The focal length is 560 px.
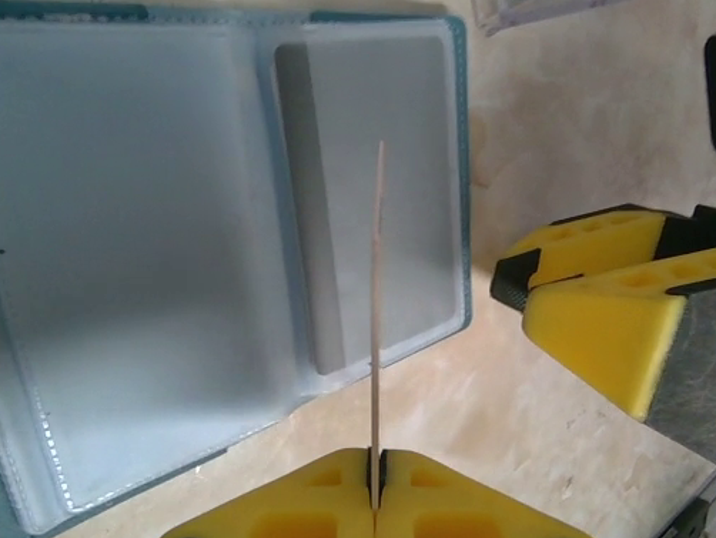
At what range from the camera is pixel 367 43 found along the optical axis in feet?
0.463

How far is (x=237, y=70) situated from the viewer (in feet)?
0.402

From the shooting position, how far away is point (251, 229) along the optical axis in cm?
13.1

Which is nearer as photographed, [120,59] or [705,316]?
[120,59]

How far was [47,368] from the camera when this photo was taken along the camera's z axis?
0.354 ft

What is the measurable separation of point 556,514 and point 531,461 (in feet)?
0.190

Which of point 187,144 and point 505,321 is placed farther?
point 505,321

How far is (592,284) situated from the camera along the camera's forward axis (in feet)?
0.497

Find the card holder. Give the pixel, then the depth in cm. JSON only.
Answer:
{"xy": [140, 257], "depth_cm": 11.6}

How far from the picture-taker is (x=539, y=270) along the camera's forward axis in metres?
0.190

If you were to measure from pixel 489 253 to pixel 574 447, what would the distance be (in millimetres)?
150

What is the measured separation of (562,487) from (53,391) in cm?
27.4

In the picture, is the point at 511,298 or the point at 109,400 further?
the point at 511,298

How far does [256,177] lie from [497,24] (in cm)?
11.2

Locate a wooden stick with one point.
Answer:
(378,316)

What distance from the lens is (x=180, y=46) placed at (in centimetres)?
11.4

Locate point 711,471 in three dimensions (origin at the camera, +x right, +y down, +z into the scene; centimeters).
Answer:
(33.9, 19.5, 52.3)

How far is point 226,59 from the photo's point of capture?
0.395 feet

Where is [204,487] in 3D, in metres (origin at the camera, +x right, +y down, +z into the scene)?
(-0.040, 0.058, 0.148)
